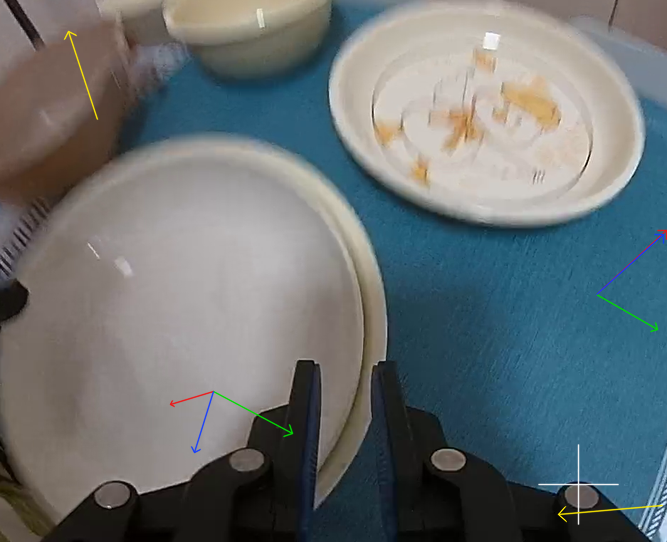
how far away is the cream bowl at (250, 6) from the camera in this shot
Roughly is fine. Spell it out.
twenty-nine centimetres
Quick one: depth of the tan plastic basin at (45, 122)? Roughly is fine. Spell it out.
thirty centimetres
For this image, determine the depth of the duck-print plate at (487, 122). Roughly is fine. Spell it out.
twenty-two centimetres
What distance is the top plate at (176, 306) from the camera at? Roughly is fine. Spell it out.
eighteen centimetres
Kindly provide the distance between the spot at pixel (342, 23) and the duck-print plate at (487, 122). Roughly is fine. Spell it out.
fifteen centimetres
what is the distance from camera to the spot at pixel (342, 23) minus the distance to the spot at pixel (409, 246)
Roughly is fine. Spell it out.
eight centimetres
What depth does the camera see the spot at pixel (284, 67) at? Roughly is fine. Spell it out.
twenty-seven centimetres
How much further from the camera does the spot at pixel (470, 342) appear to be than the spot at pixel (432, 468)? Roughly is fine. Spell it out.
eleven centimetres
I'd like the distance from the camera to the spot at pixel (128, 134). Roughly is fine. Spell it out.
twenty-eight centimetres
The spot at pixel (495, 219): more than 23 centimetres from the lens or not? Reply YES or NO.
NO
